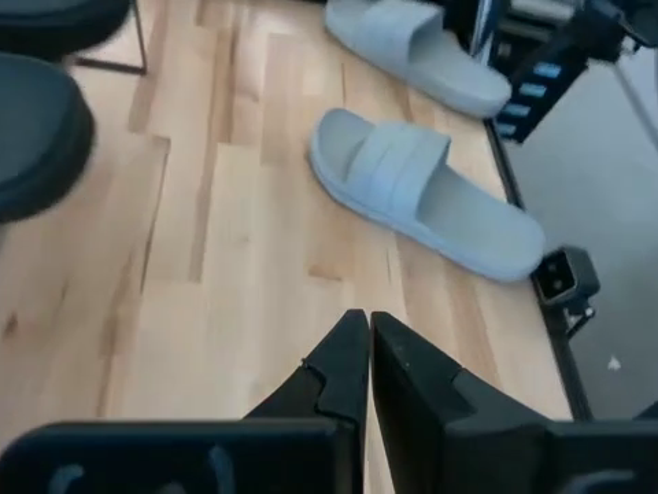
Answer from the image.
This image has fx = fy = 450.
lens-to-surface at column 387, row 430 distance: 0.09 m.
3D distance between the surface at column 575, row 271 and the surface at column 39, row 262: 0.45 m.
depth to the surface at column 177, row 391: 0.32 m.
Euclidean the surface at column 555, row 310–the surface at column 420, row 328: 0.14 m.
camera range to the surface at column 410, row 332: 0.09 m.
the surface at column 555, row 310 z distance from camera: 0.42 m.
the surface at column 420, row 328 depth (from camera): 0.39 m.
